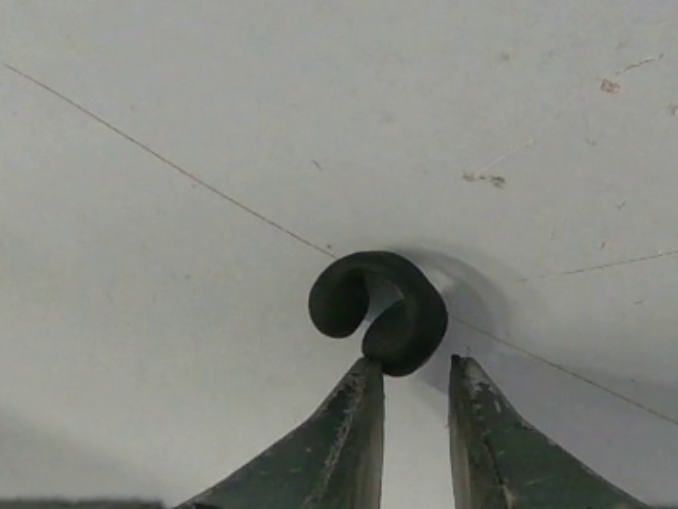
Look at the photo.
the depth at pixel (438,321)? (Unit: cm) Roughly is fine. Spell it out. fifteen centimetres
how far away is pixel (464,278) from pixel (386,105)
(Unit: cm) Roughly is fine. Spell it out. four centimetres
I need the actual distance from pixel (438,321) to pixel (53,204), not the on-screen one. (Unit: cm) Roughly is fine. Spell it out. eight centimetres
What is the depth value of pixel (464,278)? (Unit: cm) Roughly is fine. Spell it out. fourteen centimetres
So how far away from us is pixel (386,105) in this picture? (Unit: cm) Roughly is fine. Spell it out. thirteen centimetres
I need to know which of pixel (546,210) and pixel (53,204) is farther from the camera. pixel (53,204)
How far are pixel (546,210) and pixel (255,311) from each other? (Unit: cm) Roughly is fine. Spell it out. seven centimetres
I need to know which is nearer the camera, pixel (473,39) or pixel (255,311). pixel (473,39)
